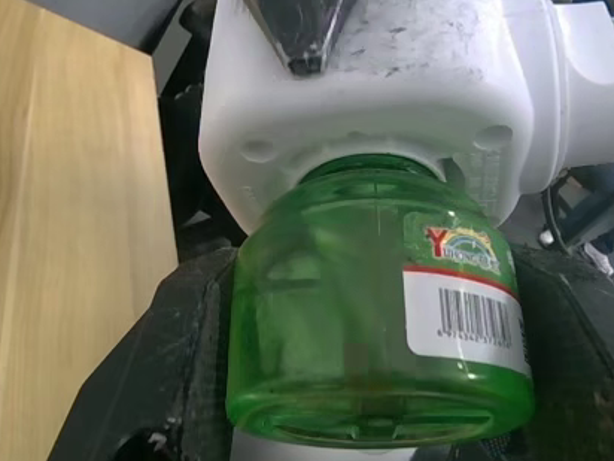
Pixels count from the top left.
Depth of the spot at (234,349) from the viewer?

7.5 cm

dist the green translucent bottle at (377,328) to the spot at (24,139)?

36.9 cm

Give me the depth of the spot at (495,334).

7.0 cm

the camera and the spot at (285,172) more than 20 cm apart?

no

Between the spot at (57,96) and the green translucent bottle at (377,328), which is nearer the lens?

the green translucent bottle at (377,328)

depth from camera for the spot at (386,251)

7.0 cm

